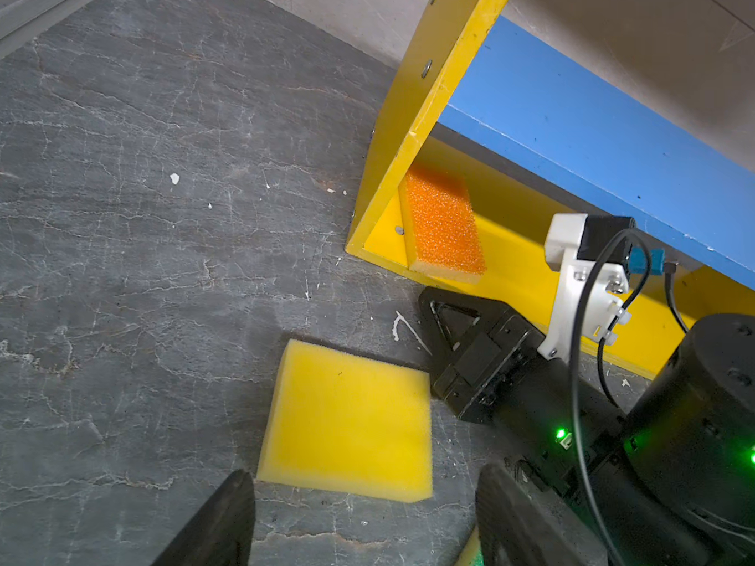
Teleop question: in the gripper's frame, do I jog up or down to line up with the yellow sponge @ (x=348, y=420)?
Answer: Down.
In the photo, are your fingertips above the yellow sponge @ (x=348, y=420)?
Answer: No.
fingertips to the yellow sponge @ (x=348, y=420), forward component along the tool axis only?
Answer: 3.9 in.
